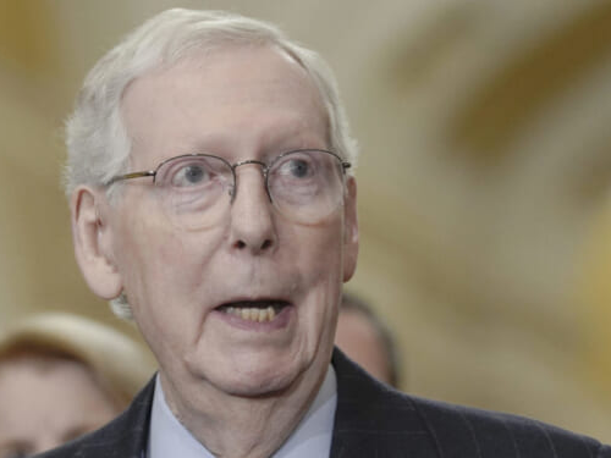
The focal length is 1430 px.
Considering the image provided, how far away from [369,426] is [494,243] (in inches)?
285

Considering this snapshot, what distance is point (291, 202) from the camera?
2.12 m

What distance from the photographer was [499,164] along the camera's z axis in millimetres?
9191

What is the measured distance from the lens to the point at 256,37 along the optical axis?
2.20m

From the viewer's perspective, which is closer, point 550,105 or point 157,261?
point 157,261

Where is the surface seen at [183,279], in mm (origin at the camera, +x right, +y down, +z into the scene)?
(-179, 74, 2098)

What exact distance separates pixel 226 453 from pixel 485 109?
6798 millimetres

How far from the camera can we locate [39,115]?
24.9 ft

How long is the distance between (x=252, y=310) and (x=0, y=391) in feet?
4.11

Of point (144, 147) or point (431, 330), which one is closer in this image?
point (144, 147)

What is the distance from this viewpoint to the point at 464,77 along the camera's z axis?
8394 millimetres

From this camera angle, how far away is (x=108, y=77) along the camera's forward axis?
226 cm

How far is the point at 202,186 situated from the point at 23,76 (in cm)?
570

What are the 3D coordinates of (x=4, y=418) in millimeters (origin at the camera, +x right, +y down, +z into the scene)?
(-659, 415, 3111)

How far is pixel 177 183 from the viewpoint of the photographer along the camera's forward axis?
2.12m

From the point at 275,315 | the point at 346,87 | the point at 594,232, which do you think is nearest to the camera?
the point at 275,315

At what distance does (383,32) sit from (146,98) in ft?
19.3

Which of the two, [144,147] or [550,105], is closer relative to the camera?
[144,147]

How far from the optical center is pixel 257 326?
2065 mm

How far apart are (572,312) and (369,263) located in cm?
243

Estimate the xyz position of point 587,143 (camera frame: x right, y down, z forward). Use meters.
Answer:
(1.86, -0.57, 9.51)

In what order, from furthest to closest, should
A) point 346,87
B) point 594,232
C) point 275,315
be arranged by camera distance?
point 594,232
point 346,87
point 275,315

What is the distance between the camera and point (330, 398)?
2256 millimetres
